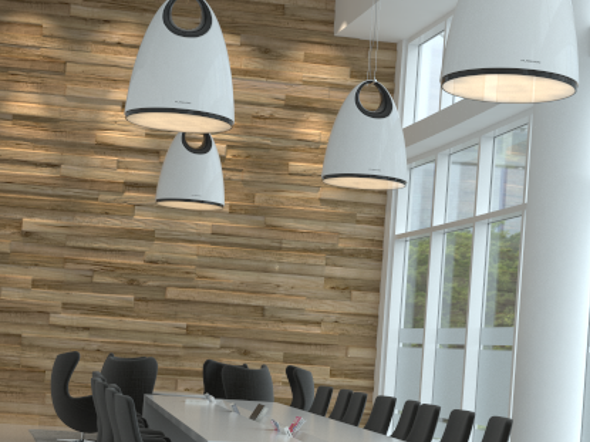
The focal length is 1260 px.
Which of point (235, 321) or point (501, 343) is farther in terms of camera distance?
point (235, 321)

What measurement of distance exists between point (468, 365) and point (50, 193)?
6829 mm

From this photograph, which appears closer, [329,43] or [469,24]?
[469,24]

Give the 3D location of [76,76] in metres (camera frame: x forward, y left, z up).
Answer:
(18.92, 3.23, 2.11)

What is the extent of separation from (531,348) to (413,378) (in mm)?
6325

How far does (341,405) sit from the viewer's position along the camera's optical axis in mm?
12929

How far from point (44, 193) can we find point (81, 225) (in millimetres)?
703

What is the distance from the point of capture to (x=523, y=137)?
598 inches

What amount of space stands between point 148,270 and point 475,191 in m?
5.29

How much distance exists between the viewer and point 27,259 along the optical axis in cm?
1855

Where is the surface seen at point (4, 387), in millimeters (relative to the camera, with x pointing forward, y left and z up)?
(18325, 4254, -2435)

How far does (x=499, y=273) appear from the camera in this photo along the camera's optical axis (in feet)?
50.8

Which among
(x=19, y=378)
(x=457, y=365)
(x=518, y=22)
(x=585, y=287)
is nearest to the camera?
(x=518, y=22)

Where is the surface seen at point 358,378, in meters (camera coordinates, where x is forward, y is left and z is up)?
(19.09, -0.98, -2.40)

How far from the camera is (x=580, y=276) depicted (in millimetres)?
11967

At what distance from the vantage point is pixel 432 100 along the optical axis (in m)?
18.6

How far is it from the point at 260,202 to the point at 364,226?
5.33ft

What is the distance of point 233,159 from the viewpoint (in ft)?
62.8

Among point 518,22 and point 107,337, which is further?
point 107,337

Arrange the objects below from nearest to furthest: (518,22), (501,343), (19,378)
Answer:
(518,22)
(501,343)
(19,378)

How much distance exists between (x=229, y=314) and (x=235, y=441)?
37.1 feet

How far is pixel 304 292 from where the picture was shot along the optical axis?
1909cm

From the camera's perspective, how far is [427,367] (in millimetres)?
17364
